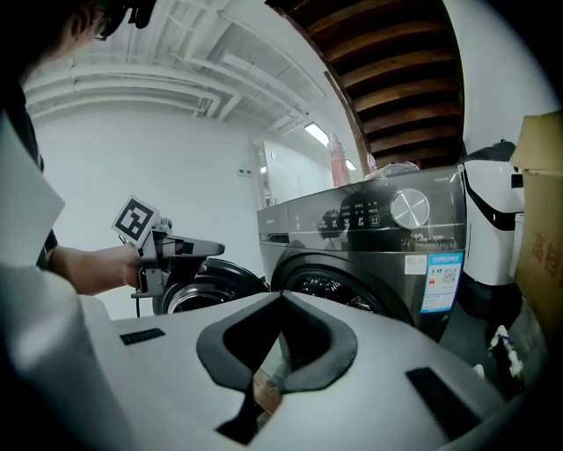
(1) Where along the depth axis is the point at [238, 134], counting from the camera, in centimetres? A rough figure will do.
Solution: 156 centimetres
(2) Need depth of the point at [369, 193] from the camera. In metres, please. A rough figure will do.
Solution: 0.21 metres
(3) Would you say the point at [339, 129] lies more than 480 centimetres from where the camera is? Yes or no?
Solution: no
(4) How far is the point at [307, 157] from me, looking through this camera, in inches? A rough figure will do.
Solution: 108 inches
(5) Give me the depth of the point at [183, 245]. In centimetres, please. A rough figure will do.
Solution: 18 centimetres
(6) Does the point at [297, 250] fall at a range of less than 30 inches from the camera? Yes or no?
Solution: yes
